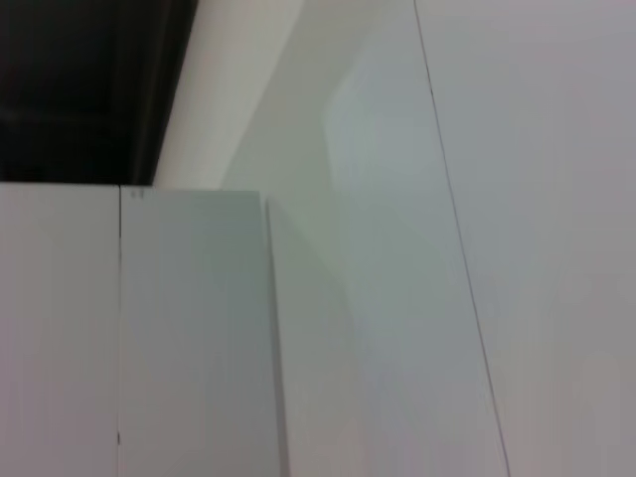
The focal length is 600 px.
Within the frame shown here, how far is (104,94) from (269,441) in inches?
106.30

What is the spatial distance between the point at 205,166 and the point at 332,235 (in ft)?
3.476

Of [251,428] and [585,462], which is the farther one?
[251,428]

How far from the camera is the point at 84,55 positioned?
3.198 metres

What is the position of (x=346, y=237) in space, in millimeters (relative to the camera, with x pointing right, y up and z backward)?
(38, 6, -1042)

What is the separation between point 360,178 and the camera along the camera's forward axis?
98.9 cm

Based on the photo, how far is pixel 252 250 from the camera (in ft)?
4.773

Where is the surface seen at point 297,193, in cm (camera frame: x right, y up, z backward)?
(-5.7, 9.9, -125.8)

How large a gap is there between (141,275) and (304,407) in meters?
0.483

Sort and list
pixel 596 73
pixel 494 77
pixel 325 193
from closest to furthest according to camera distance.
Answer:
1. pixel 596 73
2. pixel 494 77
3. pixel 325 193

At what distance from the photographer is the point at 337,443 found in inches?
41.48

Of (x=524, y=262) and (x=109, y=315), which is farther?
(x=109, y=315)

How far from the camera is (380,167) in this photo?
3.044 ft

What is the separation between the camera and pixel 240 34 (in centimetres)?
164.2

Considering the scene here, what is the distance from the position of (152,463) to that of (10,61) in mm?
2830

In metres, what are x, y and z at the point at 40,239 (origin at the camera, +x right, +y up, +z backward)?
(-0.630, 0.001, -1.347)

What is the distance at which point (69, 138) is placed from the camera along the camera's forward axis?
146.73 inches

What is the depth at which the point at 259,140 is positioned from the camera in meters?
1.493

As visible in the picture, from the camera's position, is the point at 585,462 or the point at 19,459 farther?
the point at 19,459

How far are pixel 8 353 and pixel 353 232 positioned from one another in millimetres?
780

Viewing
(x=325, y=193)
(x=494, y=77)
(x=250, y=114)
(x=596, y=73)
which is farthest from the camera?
(x=250, y=114)

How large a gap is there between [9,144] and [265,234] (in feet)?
9.931

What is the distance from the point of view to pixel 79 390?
1259mm
